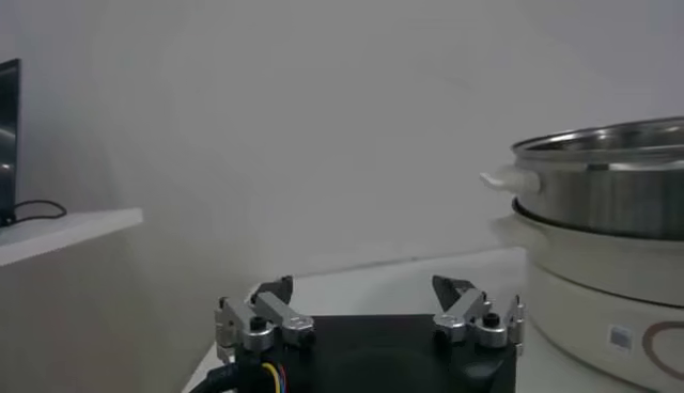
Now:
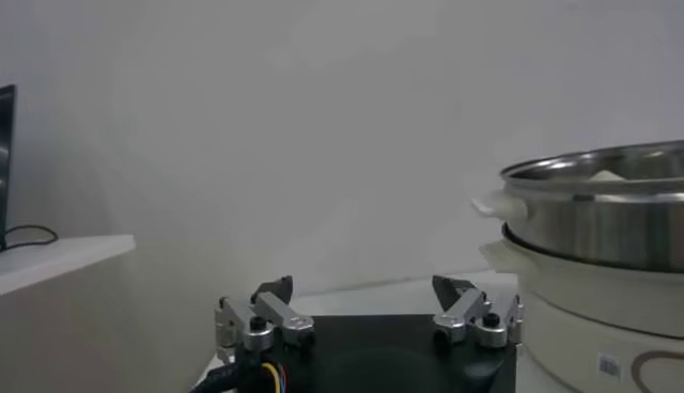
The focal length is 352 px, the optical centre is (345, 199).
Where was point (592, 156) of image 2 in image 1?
[607, 132]
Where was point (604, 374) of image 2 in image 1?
[615, 346]
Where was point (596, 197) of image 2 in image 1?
[612, 165]
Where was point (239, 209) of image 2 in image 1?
[246, 188]
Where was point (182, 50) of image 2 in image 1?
[186, 25]
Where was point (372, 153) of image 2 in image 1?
[379, 131]
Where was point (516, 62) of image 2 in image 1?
[529, 37]
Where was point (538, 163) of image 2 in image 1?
[551, 139]
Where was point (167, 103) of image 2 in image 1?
[172, 79]
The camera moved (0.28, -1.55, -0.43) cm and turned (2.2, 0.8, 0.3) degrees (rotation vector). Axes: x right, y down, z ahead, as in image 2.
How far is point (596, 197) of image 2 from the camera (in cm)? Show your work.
Match in image 1: (612, 165)
Lens distortion: small
Without the rotation = (612, 165) rotated by (-2.2, -0.8, -0.3) degrees = (603, 178)
Parallax in y = 178 − 197 = -19 px
Pixels from centre = 178 − 199 = -21 px
Depth = (focal length × move down − pixels from centre × move ahead) ÷ parallax = (352 × (-1.55) − (-21) × (-0.43)) ÷ (-19) = (-545.6 − 9.03) ÷ (-19) = -554.63 ÷ (-19) = 29.2 cm
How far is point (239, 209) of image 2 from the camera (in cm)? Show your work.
Match in image 1: (246, 188)
Lens distortion: small
Without the rotation = (246, 188) rotated by (-2.2, -0.8, -0.3) degrees = (241, 202)
Parallax in y = 202 − 209 = -7 px, too small to triangulate
Depth ≈ 70.7 cm
